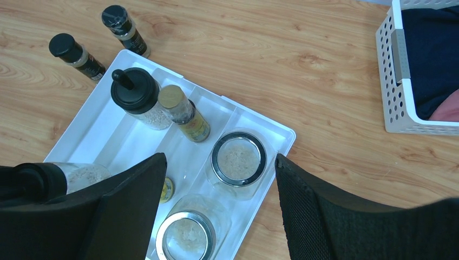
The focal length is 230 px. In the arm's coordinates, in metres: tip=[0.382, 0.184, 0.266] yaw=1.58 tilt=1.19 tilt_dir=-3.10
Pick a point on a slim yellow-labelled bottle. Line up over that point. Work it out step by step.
Slim yellow-labelled bottle: at (184, 114)
Going straight down, the gripper lands at: (232, 181)
Error right in the picture: about -0.056 m
Error up in the picture: about 0.079 m
Picture right, in the arm's axes = (cos(yaw), sin(yaw)) = (cos(1.58), sin(1.58)) = (-0.009, 1.000)
Picture up, in the arm's axes = (-sin(yaw), cos(yaw)) = (-1.000, -0.009)
Move = error right * picture right + error up * picture up = -0.056 * (-0.009, 1.000) + 0.079 * (-1.000, -0.009) = (-0.078, -0.057) m
Target = tip + move = (0.382, 0.184) + (-0.078, -0.057) = (0.304, 0.127) m
Distance to move = sqrt((-0.078)^2 + (-0.057)^2) = 0.097 m
Lined up already (within 0.02 m)? 0.097 >= 0.02, so no
